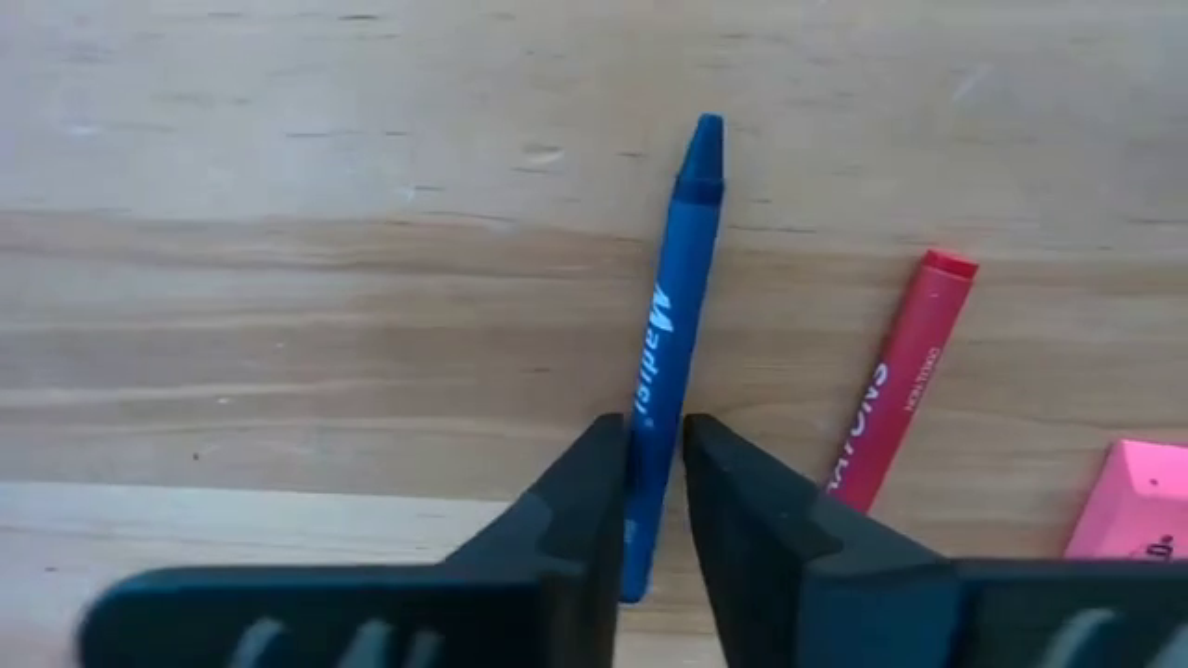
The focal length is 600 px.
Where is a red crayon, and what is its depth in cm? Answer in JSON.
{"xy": [899, 383], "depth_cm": 9.8}
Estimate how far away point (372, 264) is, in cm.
10.1
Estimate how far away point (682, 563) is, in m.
0.12
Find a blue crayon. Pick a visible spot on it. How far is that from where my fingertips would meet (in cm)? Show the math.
Where the fingertips would meet: at (663, 437), depth ≈ 10.9 cm
Blue crayon: at (665, 344), depth ≈ 9.6 cm
Ahead = object depth − fingertip depth = 9.6 − 10.9 = -1.3 cm
Right of the fingertips ≈ -0.1 cm
Down from the fingertips ≈ -1.7 cm
Straight-line distance = √(ahead² + right² + down²) = √((-1.3)² + (-0.1)² + (-1.7)²) = 2.1 cm
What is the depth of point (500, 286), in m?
0.10
